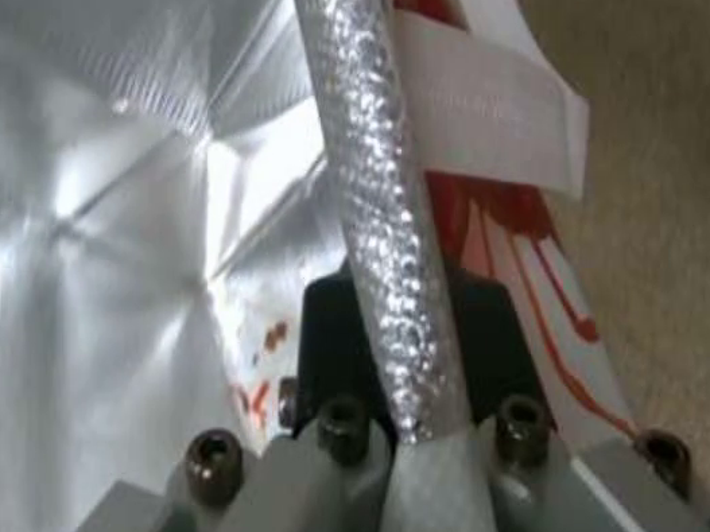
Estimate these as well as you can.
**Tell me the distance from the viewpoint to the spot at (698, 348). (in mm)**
499 mm

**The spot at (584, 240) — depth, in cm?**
56.9 cm

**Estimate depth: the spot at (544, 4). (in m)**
0.682 m

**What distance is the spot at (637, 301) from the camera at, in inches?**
20.9 in

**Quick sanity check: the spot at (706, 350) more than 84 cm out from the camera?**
no

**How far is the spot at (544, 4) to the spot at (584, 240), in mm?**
221 mm

